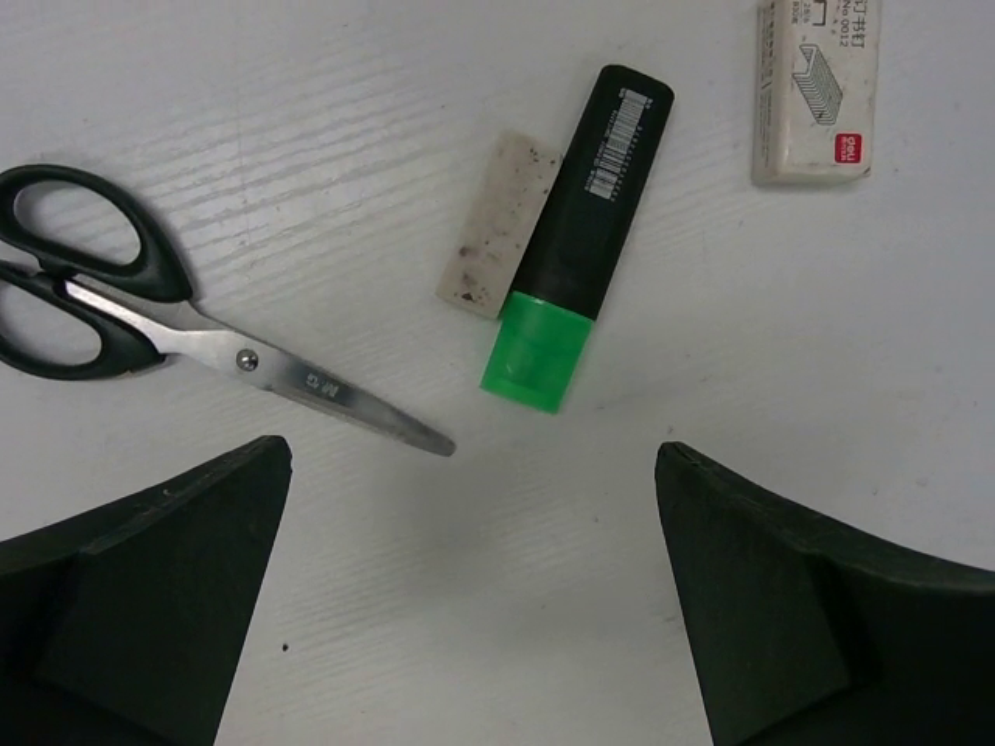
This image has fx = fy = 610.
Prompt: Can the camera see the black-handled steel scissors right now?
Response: Yes.

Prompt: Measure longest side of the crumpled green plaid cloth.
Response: No crumpled green plaid cloth in view.

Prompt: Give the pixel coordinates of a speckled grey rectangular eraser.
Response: (498, 227)

